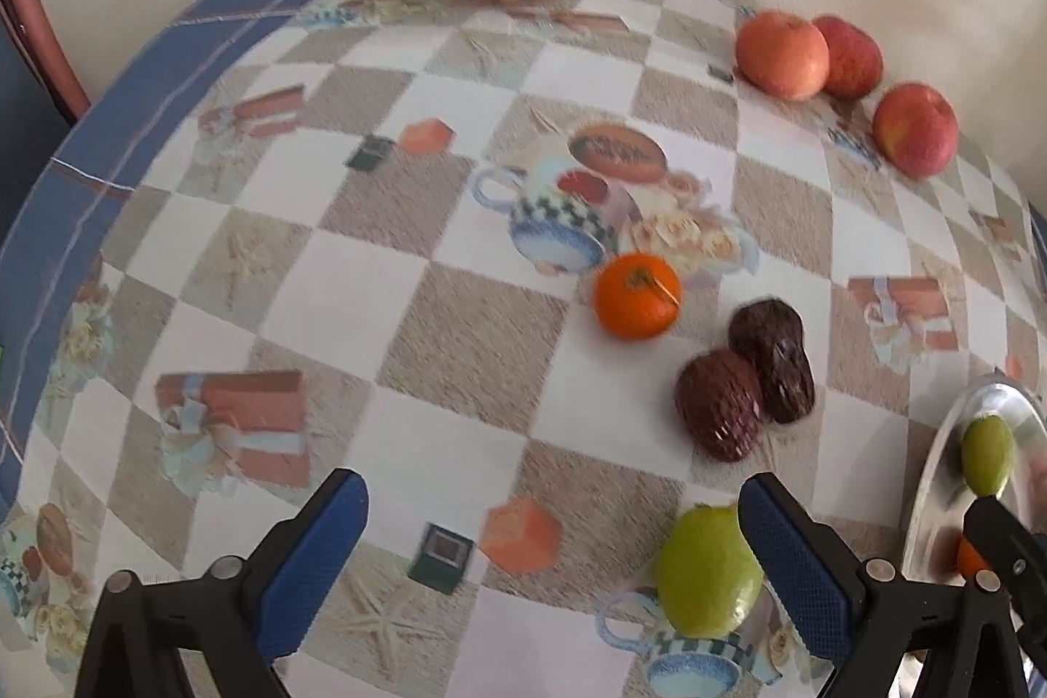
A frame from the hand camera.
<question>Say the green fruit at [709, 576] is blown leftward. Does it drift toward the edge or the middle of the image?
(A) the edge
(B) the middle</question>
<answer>(B)</answer>
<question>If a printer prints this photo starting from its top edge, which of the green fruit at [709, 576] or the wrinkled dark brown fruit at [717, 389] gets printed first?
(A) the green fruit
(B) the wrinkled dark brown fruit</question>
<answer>(B)</answer>
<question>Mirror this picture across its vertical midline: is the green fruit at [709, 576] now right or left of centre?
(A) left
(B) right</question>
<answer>(A)</answer>
